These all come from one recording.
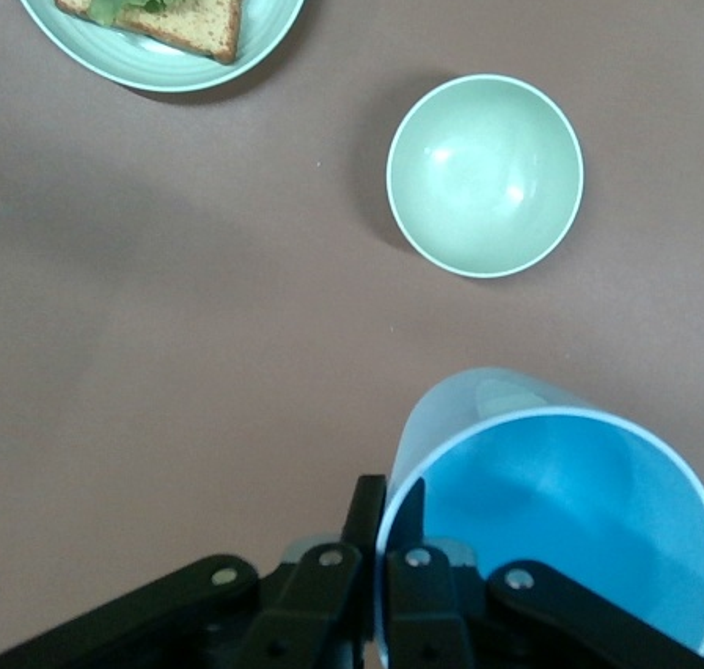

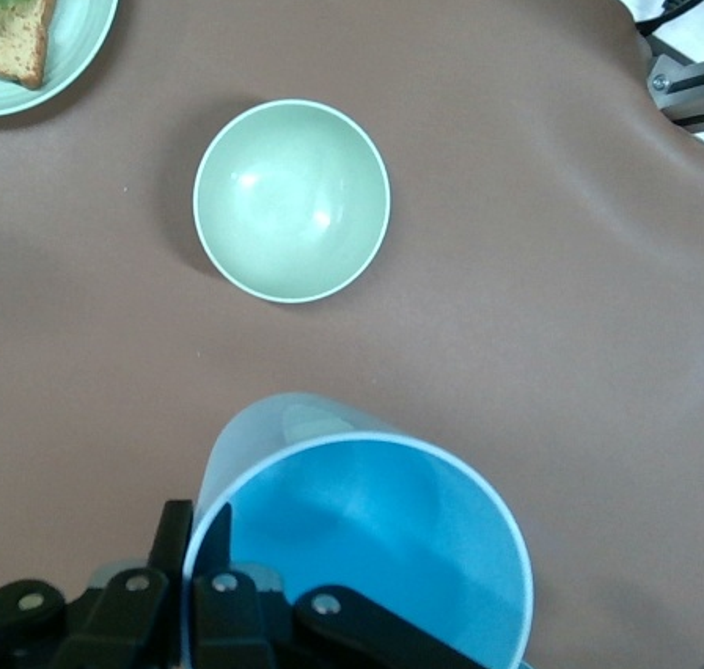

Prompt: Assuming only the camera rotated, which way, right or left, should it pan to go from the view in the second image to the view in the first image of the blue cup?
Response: Left

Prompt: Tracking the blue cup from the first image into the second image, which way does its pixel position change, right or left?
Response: Left

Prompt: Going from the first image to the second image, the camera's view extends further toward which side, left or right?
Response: Right

